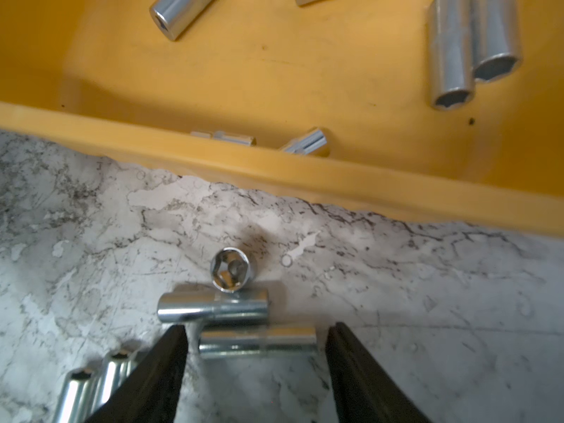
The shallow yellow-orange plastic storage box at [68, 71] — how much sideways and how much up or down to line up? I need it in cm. left 10.6 cm, up 9.2 cm
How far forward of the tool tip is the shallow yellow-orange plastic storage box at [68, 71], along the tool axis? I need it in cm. approx. 8.6 cm
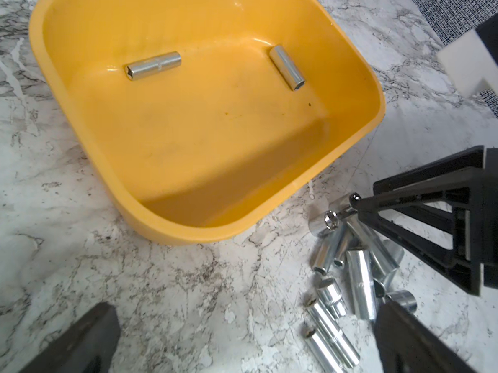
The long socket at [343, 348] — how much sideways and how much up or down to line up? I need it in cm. right 6.7 cm, down 10.4 cm
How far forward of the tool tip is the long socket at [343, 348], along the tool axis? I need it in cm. approx. 5.0 cm
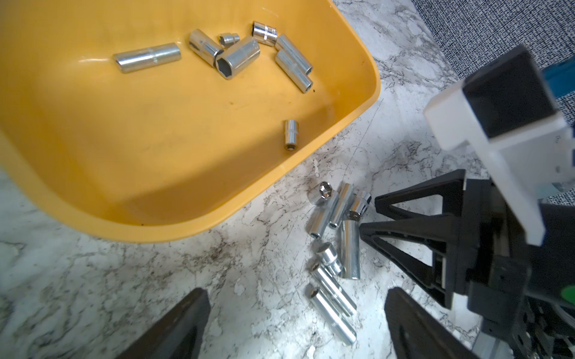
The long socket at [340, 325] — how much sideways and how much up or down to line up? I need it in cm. right 3.4 cm, down 6.8 cm
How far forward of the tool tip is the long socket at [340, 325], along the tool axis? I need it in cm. approx. 2.6 cm
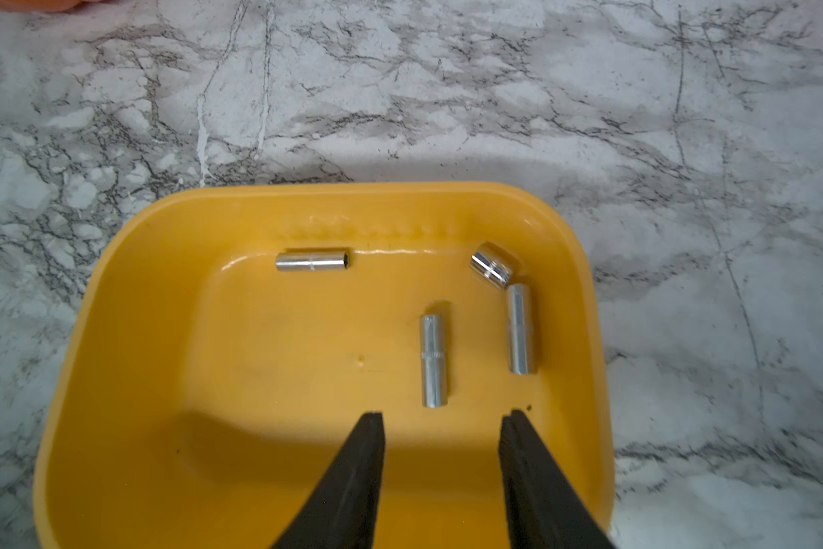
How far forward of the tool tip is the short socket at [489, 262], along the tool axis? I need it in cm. approx. 11.9 cm
